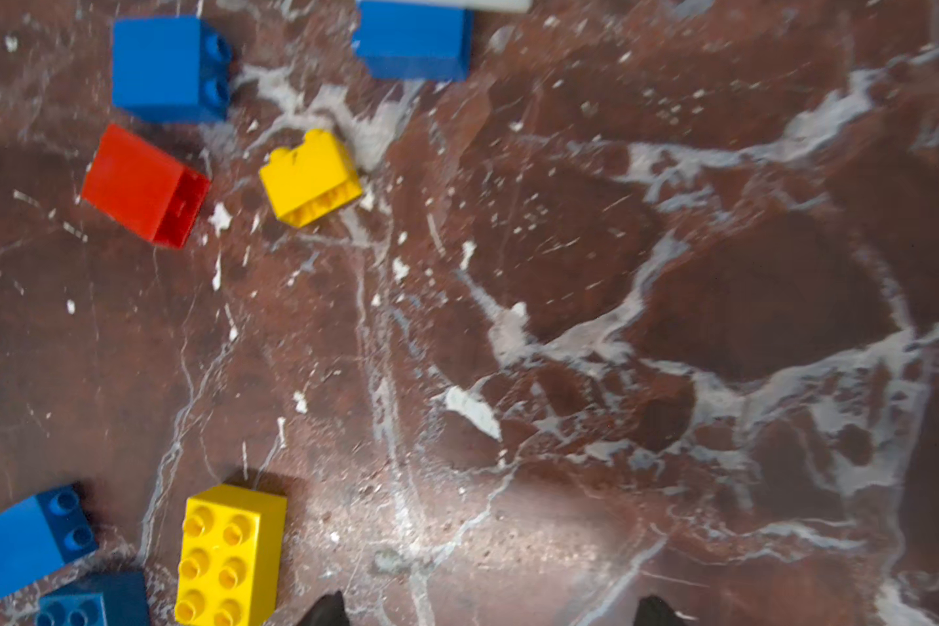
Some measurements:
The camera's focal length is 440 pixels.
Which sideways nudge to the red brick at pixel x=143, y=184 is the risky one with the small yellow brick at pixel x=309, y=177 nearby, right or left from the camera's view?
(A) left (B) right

(B) right

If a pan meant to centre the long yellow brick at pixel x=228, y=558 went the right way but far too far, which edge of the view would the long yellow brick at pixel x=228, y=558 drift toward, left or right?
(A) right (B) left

(A) right

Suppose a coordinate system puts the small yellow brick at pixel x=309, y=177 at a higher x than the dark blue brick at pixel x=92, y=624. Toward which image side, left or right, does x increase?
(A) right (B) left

(A) right

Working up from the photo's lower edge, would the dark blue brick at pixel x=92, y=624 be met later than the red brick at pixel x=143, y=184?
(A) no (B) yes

(A) no

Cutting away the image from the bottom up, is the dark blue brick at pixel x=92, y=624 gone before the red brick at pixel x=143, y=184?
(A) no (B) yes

(B) yes

